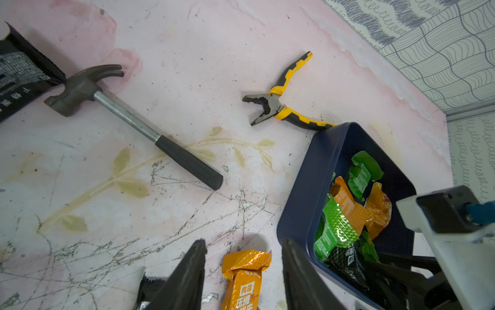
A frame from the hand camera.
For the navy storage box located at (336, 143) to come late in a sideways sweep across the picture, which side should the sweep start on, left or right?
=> left
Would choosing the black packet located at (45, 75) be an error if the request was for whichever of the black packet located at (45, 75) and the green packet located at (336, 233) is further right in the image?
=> yes
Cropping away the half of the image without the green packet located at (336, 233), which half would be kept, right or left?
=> right
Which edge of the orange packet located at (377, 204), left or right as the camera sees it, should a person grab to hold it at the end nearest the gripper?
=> left
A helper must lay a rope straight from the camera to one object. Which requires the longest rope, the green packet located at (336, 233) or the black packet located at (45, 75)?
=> the green packet
